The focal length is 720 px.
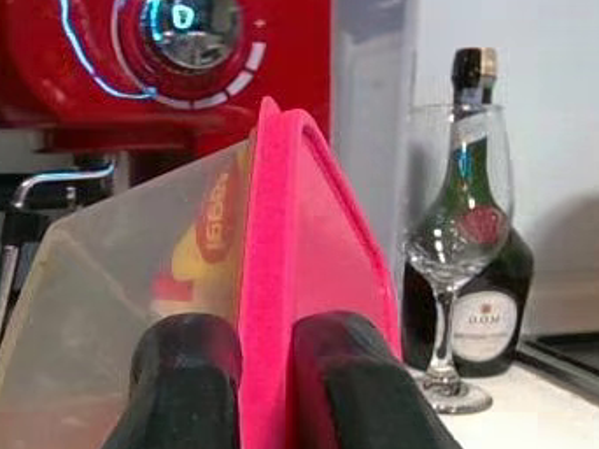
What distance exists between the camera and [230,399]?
71 mm

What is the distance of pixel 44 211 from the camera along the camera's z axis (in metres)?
0.360

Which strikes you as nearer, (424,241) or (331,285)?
(331,285)

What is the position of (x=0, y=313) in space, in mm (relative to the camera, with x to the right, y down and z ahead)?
(-152, 45, 345)

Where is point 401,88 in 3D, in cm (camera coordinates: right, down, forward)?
(5.5, -7.4, 40.7)

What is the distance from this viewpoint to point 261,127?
0.459 ft

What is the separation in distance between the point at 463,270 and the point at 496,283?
5.4 cm

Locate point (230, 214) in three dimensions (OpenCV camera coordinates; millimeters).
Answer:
(-14, -2, 140)

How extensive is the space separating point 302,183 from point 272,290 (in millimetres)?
46

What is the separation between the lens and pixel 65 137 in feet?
1.185

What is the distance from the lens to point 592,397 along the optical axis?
20.17 inches

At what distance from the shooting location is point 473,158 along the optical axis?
55.1 cm

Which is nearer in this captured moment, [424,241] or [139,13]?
[139,13]

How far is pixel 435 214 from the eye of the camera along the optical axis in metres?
0.527

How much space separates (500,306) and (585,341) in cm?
11.8

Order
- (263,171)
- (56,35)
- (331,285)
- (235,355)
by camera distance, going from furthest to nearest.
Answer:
(56,35), (331,285), (263,171), (235,355)

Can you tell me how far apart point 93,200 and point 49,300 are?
20.7 centimetres

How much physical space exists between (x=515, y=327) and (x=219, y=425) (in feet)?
1.707

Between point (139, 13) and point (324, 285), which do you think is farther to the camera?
point (139, 13)

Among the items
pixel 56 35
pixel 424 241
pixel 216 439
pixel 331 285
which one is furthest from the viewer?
pixel 424 241

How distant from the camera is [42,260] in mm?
197

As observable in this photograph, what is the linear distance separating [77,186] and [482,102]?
0.311 metres

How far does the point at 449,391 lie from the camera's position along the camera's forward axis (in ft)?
1.638
